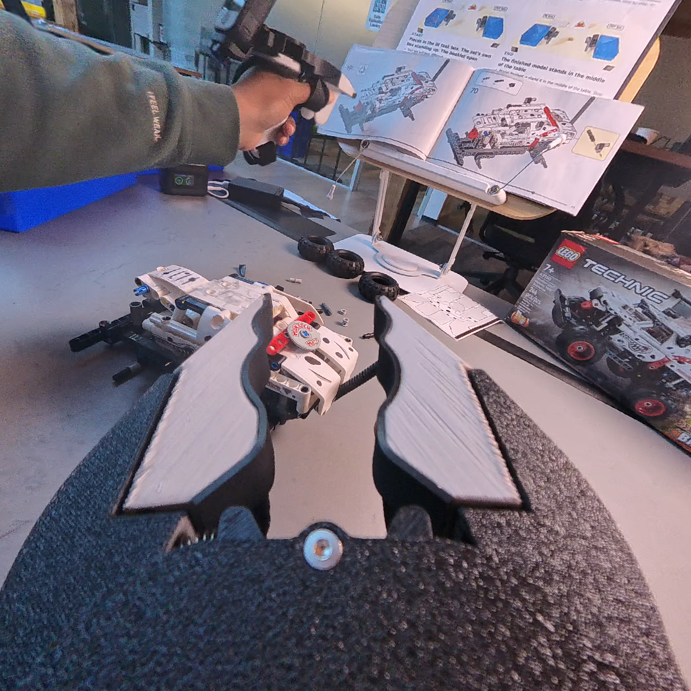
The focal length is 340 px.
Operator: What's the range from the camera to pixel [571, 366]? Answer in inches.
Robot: 17.9
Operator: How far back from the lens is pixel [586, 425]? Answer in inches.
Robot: 14.4
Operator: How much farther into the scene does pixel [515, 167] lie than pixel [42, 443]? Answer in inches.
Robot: 8.7
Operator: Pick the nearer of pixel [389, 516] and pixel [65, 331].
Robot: pixel [389, 516]
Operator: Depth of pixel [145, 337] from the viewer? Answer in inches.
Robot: 10.6
